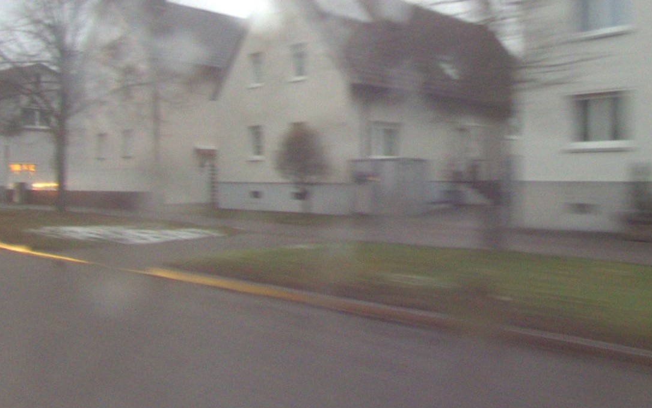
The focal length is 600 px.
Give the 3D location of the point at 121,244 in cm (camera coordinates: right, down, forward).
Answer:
(-452, 85, 1392)

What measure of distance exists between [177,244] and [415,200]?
37.4ft

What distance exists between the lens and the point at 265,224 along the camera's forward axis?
1772 centimetres

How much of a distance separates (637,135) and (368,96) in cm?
983

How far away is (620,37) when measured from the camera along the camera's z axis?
13.4 metres

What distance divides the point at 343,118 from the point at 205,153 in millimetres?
11927

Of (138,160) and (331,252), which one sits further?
(138,160)

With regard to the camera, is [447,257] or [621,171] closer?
[447,257]

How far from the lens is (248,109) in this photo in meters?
24.1

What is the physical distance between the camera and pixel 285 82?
886 inches

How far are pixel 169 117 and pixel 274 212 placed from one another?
32.3 ft

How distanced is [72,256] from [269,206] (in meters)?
11.5

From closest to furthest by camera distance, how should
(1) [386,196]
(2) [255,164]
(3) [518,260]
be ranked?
(3) [518,260] < (1) [386,196] < (2) [255,164]

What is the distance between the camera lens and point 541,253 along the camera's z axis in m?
9.31

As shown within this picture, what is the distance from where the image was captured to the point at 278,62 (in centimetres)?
2275

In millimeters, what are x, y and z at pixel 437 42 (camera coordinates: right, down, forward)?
(1838, -2578, 9631)

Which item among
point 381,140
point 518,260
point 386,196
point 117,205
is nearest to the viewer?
point 518,260

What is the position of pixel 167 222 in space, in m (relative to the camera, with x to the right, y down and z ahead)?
(-4.57, 0.52, 17.96)

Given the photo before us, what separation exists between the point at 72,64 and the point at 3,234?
592cm

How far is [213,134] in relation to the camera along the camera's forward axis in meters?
30.7

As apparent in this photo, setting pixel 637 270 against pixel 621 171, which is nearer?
pixel 637 270

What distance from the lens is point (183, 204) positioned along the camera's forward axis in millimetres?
26644

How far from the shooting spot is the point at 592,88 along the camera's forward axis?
14.0 meters
